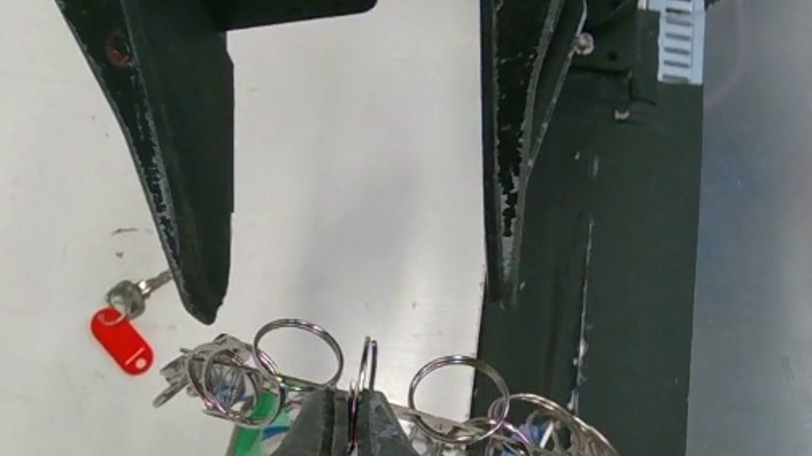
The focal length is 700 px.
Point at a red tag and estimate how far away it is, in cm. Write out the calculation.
Pixel: (128, 347)
Edges: (99, 313), (146, 370)
Size in the image = sqrt((146 - 99)^2 + (370 - 313)^2) = 74 px
Real size ≈ 4.6 cm
Distance from the camera = focal length * real size / size in the image = 700 * 4.6 / 74 = 43.5 cm
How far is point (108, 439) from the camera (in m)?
0.422
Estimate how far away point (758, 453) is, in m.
0.407
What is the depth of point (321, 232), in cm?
44.4
